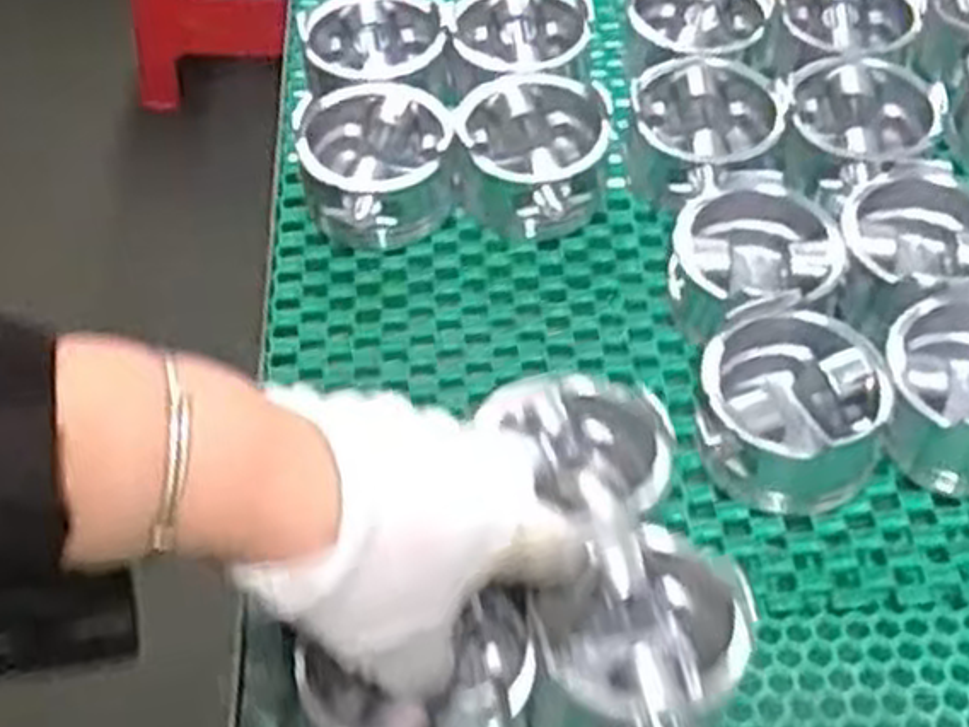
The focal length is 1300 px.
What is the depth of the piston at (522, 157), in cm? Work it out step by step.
Edge pixels: (531, 74), (531, 240)
Real size ≈ 8.6 cm
Size in the image = 240 - 74 = 166 px
Depth = focal length * real size / size in the image = 1300 * 8.6 / 166 = 67.3 cm
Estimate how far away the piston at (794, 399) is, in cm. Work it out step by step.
Edge pixels: (794, 307), (794, 516)
Real size ≈ 9.1 cm
Size in the image = 516 - 307 = 209 px
Depth = focal length * real size / size in the image = 1300 * 9.1 / 209 = 56.6 cm
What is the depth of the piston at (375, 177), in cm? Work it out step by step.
Edge pixels: (375, 83), (375, 251)
Real size ≈ 8.7 cm
Size in the image = 251 - 83 = 168 px
Depth = focal length * real size / size in the image = 1300 * 8.7 / 168 = 67.3 cm
